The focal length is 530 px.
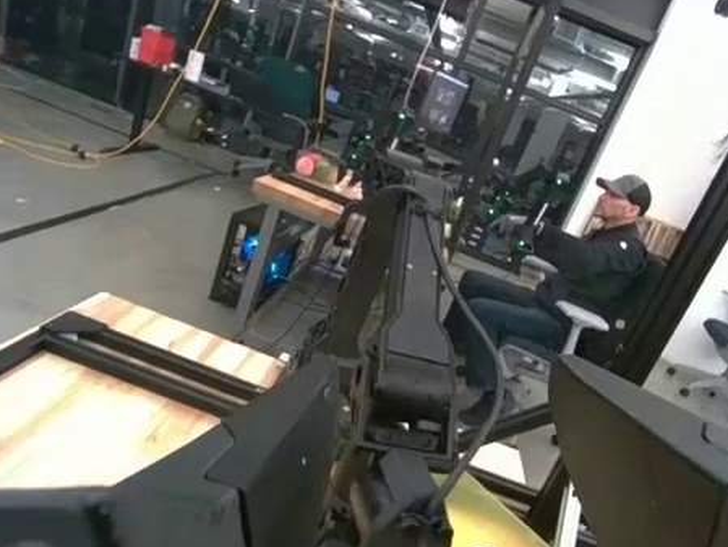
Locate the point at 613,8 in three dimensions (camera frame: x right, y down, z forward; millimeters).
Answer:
(2100, -2225, 4245)

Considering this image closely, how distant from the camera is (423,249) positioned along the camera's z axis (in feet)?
1.56

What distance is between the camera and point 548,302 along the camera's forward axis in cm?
230.1

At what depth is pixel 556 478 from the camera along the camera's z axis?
69.0 cm

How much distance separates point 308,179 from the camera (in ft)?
7.38

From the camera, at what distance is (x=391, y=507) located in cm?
34.3

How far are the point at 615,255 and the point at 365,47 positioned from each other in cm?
306.5

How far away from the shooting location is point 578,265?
86.78 inches

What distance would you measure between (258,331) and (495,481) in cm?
173.7

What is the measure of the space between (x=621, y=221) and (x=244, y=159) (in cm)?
376.9

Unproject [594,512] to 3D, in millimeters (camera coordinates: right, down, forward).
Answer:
(38, 40, 84)

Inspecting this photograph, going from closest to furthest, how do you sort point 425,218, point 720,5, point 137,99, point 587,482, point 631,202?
point 587,482 → point 425,218 → point 631,202 → point 720,5 → point 137,99

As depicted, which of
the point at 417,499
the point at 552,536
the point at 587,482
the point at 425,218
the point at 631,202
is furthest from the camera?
the point at 631,202

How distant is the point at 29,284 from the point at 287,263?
3.774ft

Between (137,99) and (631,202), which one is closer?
(631,202)

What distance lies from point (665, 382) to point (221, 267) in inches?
131.57

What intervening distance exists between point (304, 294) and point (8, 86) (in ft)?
13.62

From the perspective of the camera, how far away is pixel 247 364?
2.881 feet

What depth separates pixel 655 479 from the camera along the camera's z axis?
0.07 meters

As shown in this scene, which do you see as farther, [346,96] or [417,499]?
[346,96]

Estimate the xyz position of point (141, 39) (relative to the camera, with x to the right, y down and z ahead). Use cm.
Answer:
(-170.6, -180.5, 418.7)

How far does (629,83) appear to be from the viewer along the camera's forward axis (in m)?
4.26

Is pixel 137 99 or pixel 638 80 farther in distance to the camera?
pixel 137 99
